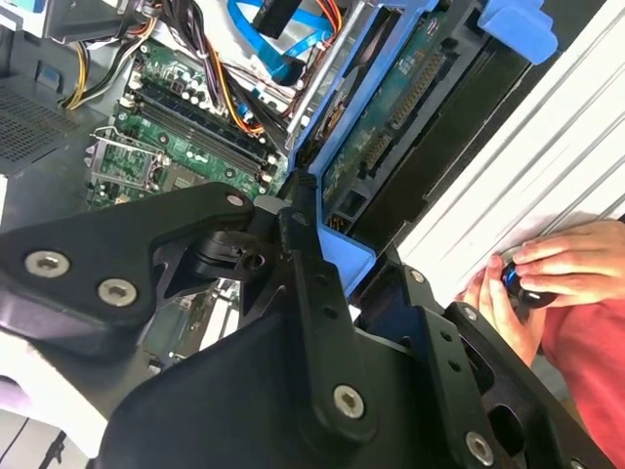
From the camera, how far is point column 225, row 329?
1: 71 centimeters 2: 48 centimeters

2

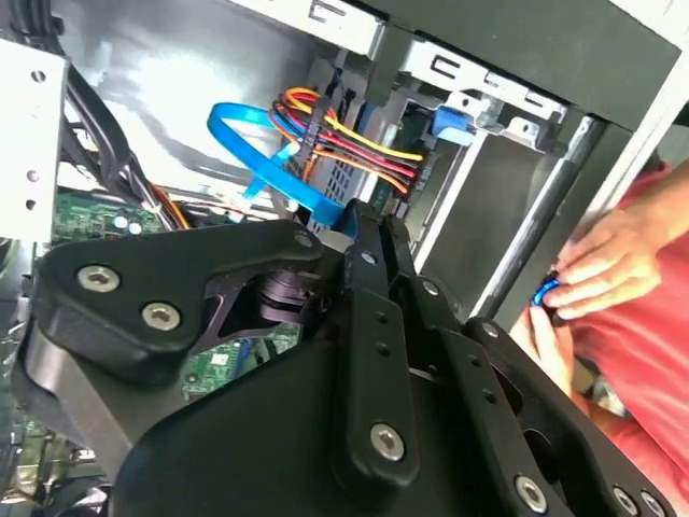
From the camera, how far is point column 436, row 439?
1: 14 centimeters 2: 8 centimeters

2

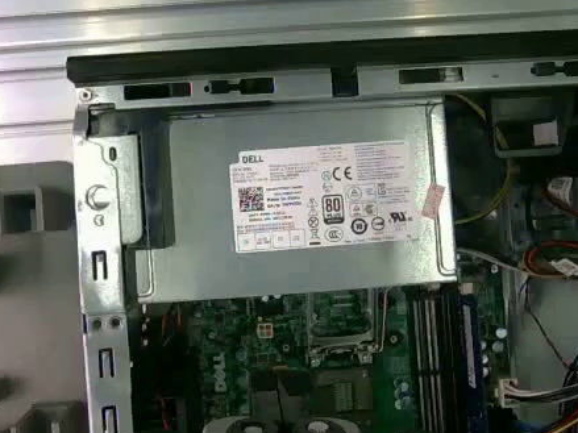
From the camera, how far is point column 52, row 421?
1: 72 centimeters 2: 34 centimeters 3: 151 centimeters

2

